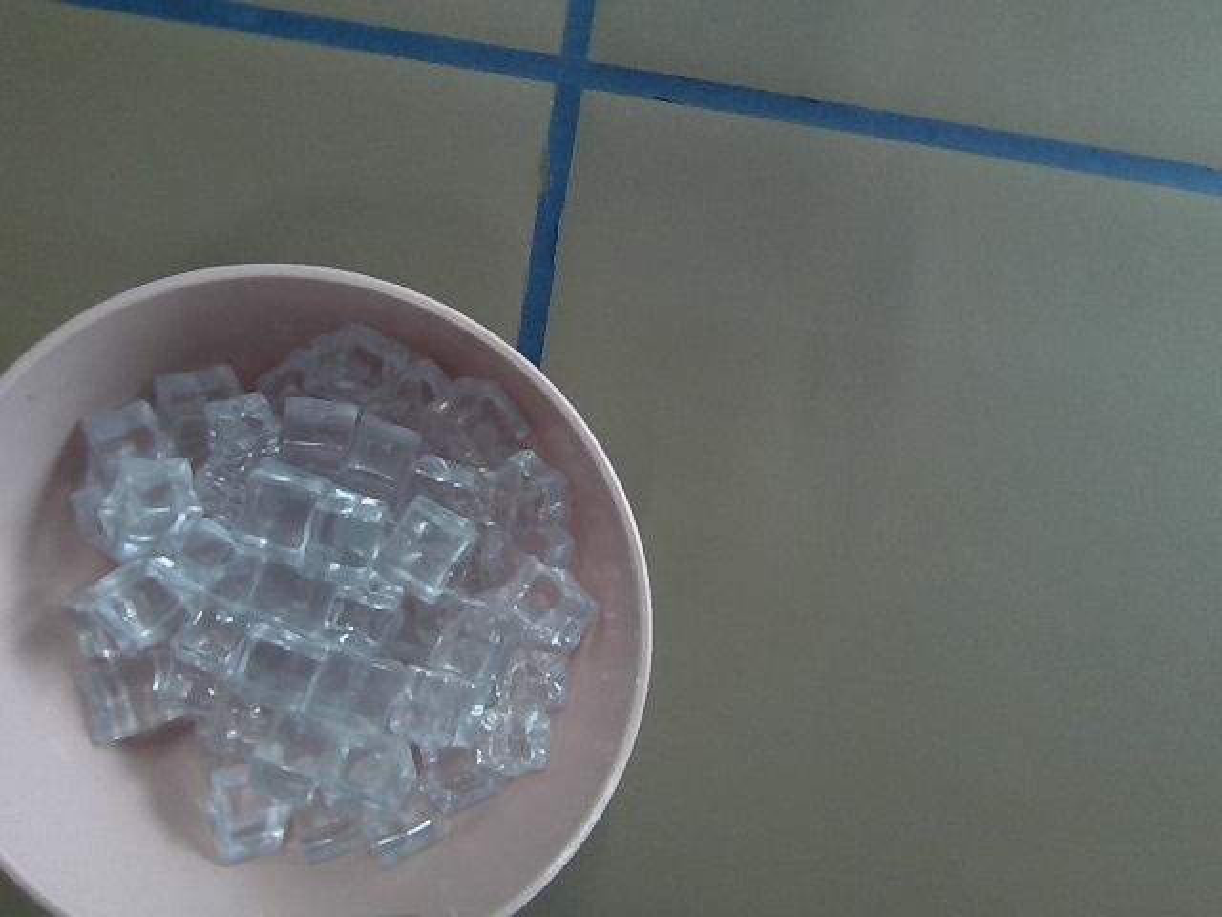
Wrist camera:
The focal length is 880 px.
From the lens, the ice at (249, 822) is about 11.4 in away.
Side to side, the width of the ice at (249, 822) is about 1.0 in.
